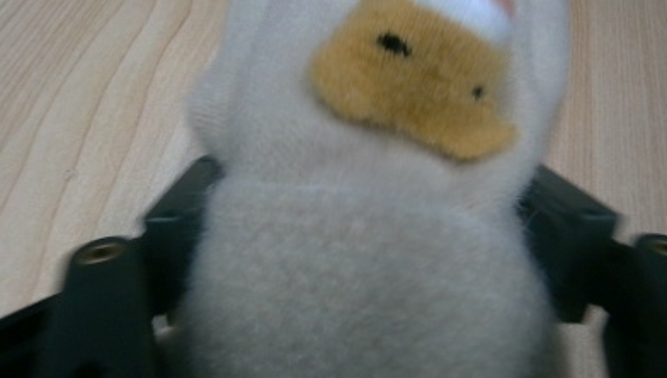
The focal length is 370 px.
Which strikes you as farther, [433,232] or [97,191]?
[97,191]

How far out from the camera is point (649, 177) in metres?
0.110

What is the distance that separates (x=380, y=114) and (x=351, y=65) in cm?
1.4

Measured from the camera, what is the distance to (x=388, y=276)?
0.231 feet

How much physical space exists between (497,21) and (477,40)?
0.010 m

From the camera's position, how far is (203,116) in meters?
0.104

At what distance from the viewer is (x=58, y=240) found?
0.103m

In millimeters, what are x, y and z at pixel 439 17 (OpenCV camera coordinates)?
(26, -42, 89)

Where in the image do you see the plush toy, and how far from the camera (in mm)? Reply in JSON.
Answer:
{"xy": [356, 259], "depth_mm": 72}

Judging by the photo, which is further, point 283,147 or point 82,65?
point 82,65

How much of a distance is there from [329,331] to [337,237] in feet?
0.057

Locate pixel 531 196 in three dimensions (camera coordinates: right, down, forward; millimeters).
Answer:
(46, 2, 85)

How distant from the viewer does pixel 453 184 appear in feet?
0.281

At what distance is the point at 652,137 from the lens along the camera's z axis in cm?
11.6

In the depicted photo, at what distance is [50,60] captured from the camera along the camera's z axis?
12.9 centimetres

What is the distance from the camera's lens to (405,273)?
71mm

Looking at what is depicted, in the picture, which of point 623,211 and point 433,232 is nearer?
point 433,232

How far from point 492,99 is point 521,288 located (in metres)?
0.047
